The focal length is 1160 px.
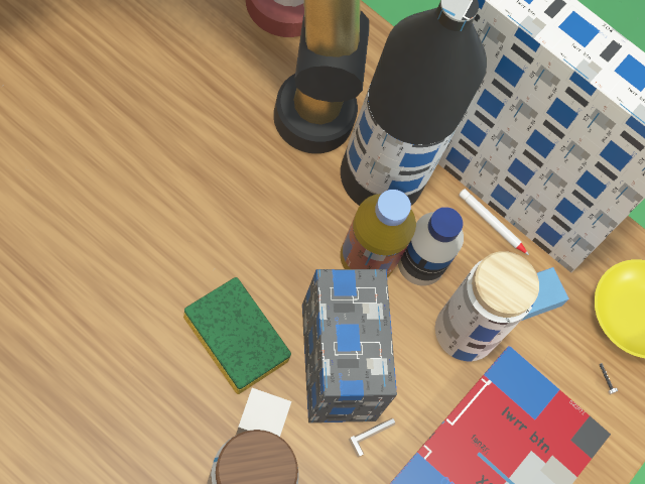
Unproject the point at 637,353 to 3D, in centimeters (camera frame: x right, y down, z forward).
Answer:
(30.8, 10.9, 113.1)

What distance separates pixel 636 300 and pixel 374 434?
0.309 metres

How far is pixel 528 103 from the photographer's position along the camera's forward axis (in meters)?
1.022

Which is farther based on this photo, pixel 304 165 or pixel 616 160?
pixel 304 165

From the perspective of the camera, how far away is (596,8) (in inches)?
82.06

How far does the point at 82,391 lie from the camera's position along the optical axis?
1058 mm

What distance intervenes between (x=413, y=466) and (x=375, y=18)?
0.488 metres

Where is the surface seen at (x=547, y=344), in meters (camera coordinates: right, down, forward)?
(0.222, 0.101, 1.143)

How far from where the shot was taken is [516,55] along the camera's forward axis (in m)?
0.986

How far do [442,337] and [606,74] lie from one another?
0.300 m

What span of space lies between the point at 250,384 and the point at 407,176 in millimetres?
243

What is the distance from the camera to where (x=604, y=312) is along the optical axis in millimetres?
1157

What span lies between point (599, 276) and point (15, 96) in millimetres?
616

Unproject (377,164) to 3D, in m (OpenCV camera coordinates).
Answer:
(0.051, -0.072, 1.083)

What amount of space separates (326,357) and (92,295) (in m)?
0.244

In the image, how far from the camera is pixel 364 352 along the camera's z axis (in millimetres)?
1008

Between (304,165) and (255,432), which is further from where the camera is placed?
(304,165)

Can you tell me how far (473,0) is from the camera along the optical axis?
0.906 m

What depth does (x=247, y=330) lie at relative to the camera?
3.535 feet

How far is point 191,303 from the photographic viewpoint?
1.105m
